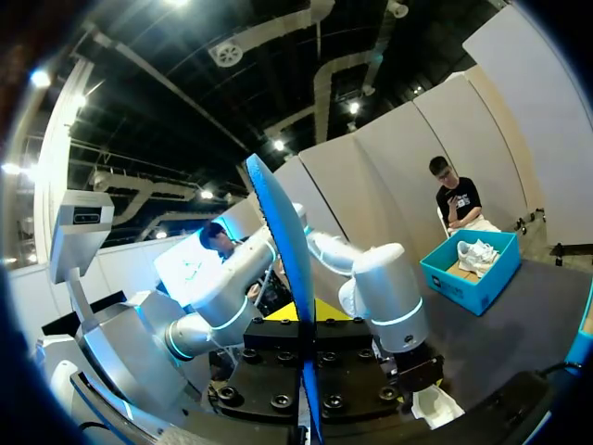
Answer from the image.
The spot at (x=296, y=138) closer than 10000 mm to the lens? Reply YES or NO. YES
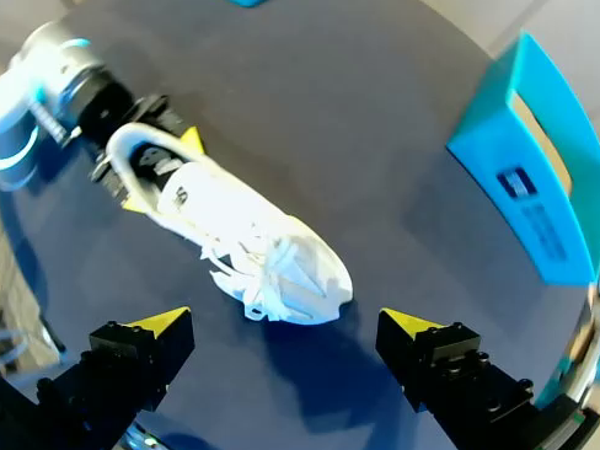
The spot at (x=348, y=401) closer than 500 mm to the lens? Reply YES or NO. YES
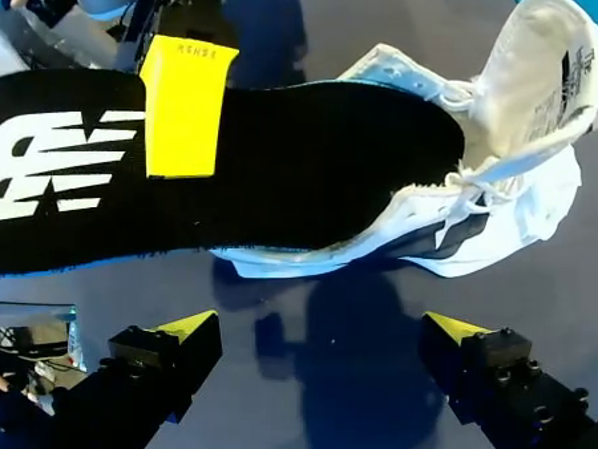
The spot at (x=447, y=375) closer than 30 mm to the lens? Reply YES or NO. NO
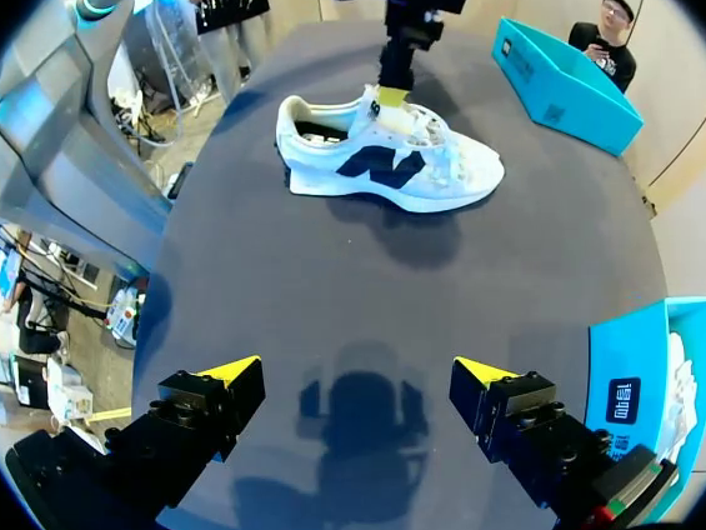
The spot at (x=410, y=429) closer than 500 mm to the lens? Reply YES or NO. YES
